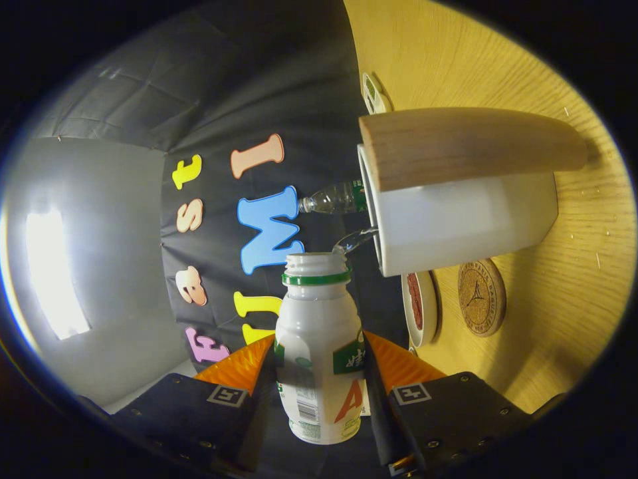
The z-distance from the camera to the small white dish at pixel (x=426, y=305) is 271 mm.
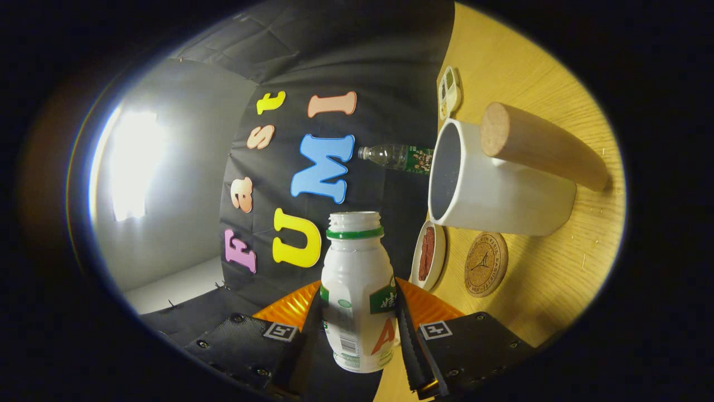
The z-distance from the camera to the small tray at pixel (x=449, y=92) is 331 mm.
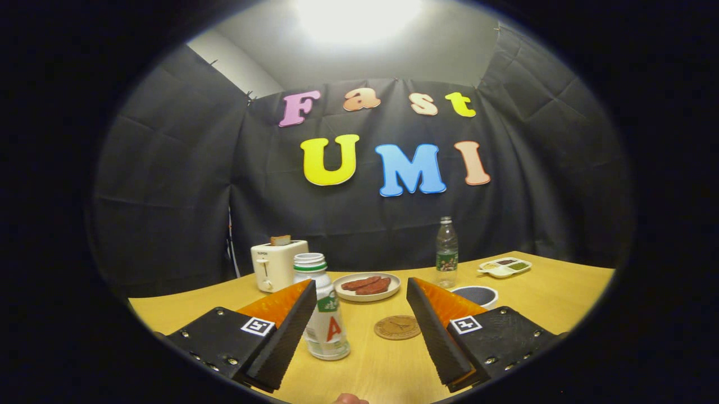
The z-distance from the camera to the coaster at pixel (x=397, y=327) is 264 mm.
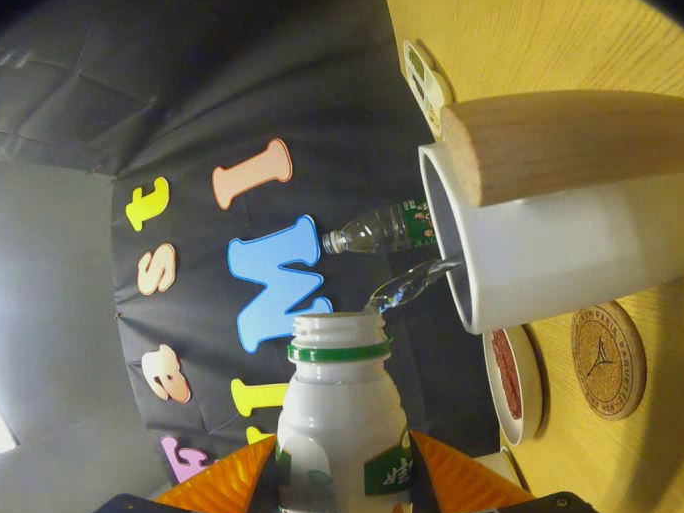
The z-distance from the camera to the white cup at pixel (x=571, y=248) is 71 mm.
